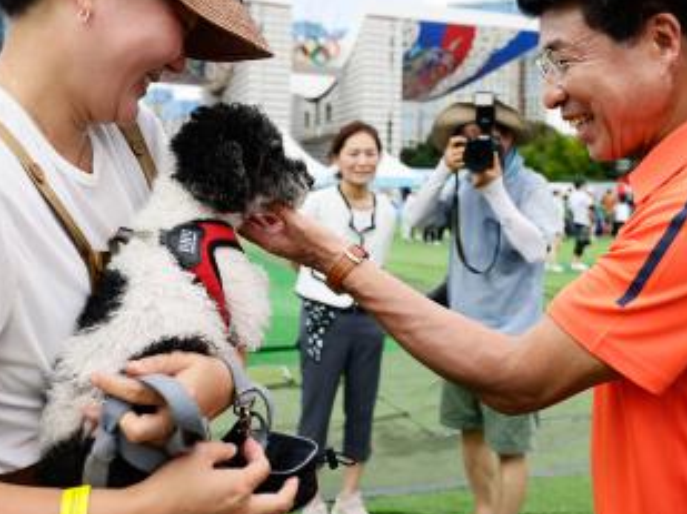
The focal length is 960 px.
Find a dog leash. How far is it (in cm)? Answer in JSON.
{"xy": [181, 423], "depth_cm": 85.6}
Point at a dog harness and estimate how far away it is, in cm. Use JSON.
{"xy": [203, 254], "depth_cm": 112.2}
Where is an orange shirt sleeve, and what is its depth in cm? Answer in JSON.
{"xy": [663, 294], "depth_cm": 101.9}
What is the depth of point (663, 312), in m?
1.019
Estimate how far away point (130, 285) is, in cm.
97.5
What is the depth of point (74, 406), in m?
0.912
